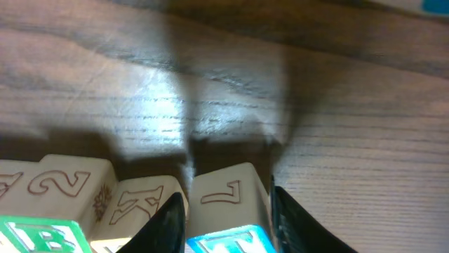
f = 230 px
[request] Of the two upright gridlines in a rule-of-thirds overlay, which one, right or left, is closer to the white picture cube at column 57, row 190?
[reply] Left.
[request] In image coordinates where x increases rightward, what sign, positive or negative, does the horizontal displacement from the white picture cube at column 57, row 190 to the block at column 228, row 225 have?
[reply] Positive.
